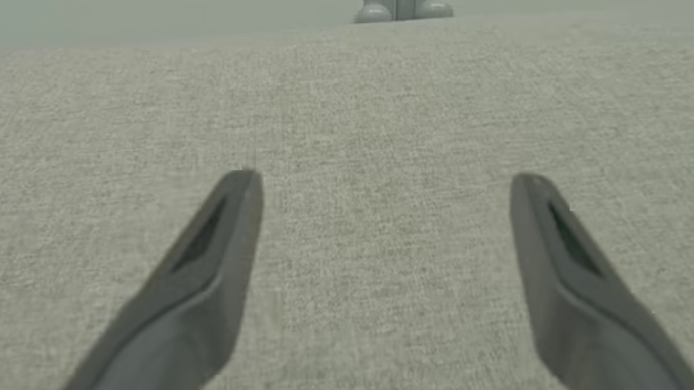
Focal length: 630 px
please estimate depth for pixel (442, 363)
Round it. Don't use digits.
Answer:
fifteen centimetres
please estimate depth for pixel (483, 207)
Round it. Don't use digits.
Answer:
nineteen centimetres
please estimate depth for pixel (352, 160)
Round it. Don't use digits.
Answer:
twenty-two centimetres
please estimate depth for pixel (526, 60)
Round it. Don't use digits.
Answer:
twenty-eight centimetres
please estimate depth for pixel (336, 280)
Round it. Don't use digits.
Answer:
seventeen centimetres
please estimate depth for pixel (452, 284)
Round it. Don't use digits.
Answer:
seventeen centimetres
